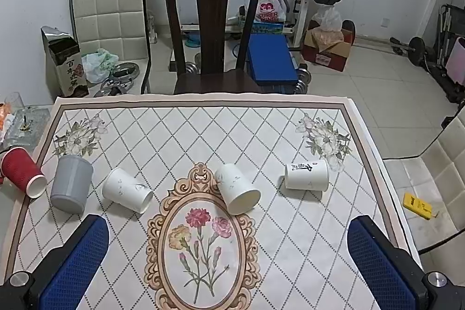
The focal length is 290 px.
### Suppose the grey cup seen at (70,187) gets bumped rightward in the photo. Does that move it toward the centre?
yes

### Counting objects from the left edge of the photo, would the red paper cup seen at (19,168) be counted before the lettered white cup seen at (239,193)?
yes

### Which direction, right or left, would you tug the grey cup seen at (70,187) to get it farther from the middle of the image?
left

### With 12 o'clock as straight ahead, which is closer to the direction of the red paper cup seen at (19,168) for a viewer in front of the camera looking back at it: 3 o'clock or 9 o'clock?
3 o'clock

